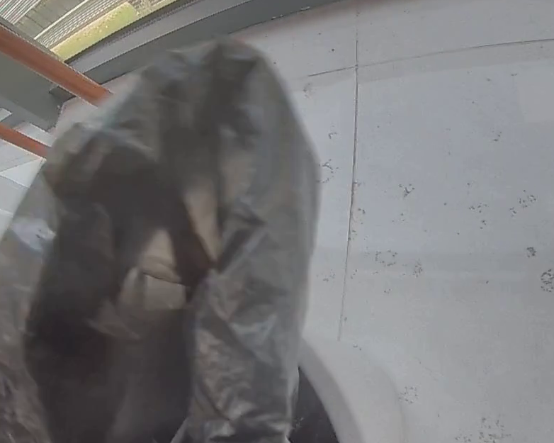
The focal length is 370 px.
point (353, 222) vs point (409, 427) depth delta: 9.4 cm
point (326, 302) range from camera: 39.1 cm
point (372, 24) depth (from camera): 48.0 cm
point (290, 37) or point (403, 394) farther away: point (290, 37)
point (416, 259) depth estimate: 36.3 cm
